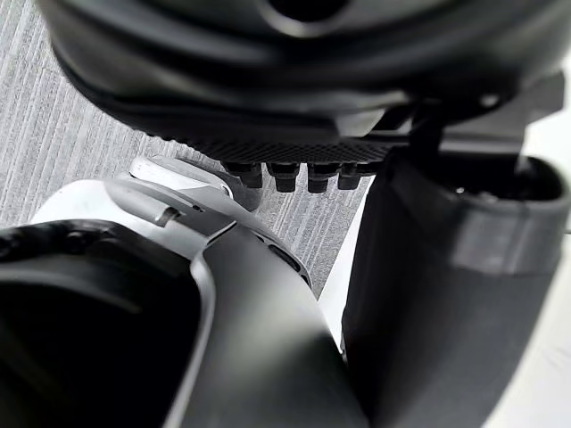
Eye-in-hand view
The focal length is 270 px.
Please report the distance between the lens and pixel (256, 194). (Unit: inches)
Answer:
23.0 inches
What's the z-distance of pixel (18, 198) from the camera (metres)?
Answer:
0.528 metres
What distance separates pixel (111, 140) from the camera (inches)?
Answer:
21.1 inches
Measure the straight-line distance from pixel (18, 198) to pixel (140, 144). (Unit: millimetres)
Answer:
266 millimetres
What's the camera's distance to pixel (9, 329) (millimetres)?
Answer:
54 millimetres
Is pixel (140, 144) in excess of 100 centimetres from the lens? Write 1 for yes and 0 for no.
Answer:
0
